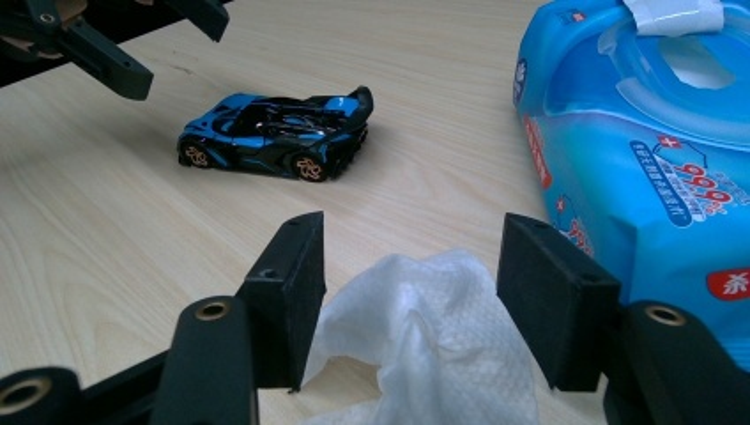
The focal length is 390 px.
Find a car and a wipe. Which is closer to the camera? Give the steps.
Car: at (287, 137), depth ≈ 23.8 cm
Wipe: at (655, 22), depth ≈ 18.2 cm
Depths: 18.2 < 23.8
Closer to the camera: wipe
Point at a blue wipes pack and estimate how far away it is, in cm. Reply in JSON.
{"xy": [632, 100], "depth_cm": 15.3}
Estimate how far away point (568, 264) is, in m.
0.07
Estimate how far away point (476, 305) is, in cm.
16.0
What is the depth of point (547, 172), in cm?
18.5
